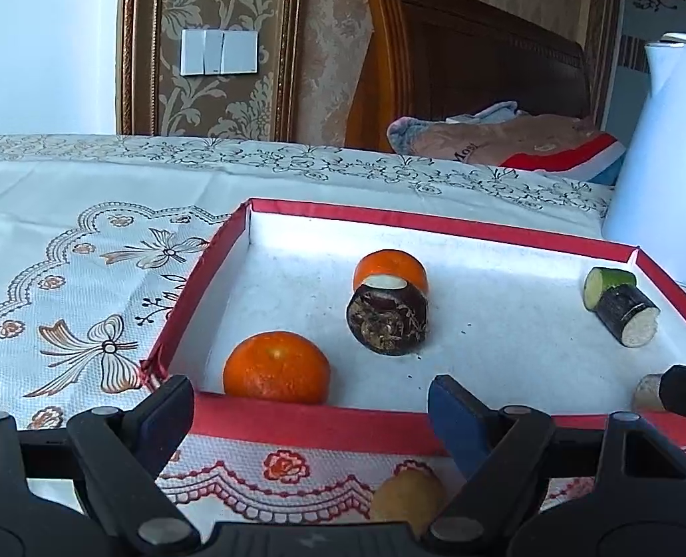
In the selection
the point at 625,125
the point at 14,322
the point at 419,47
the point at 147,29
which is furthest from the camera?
the point at 625,125

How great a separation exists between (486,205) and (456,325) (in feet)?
0.809

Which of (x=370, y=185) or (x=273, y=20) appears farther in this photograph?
(x=273, y=20)

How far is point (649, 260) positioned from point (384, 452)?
11.14 inches

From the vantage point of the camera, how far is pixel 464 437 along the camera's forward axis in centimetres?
11.4

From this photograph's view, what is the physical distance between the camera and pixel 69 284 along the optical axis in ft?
0.917

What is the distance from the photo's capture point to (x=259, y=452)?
193 mm

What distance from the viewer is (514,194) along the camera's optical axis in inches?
22.07

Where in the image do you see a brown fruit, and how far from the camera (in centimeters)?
[408,494], 15.8 centimeters

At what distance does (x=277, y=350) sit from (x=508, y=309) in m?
0.177

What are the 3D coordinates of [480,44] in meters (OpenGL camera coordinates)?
(0.455, 0.755, -1.452)

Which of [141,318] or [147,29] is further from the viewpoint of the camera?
[147,29]

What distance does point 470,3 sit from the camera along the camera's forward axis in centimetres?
141.2

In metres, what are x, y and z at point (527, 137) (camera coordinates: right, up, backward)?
(0.539, 0.403, -1.339)

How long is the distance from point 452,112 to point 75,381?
1374mm

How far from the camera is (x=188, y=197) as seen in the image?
0.425m

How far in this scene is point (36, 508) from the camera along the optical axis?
0.056 meters

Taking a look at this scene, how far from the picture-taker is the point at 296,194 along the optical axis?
459 millimetres
